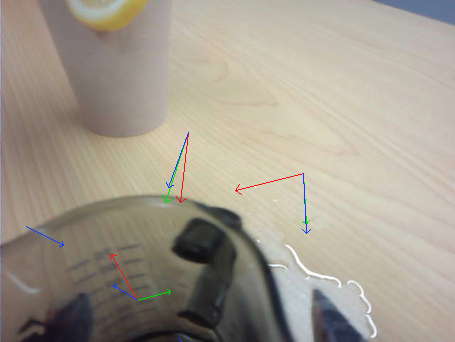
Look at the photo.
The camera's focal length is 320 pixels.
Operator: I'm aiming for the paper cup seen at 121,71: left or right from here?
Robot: left
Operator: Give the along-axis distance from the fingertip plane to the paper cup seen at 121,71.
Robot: 10.6cm
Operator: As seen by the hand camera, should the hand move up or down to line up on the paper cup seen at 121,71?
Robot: up
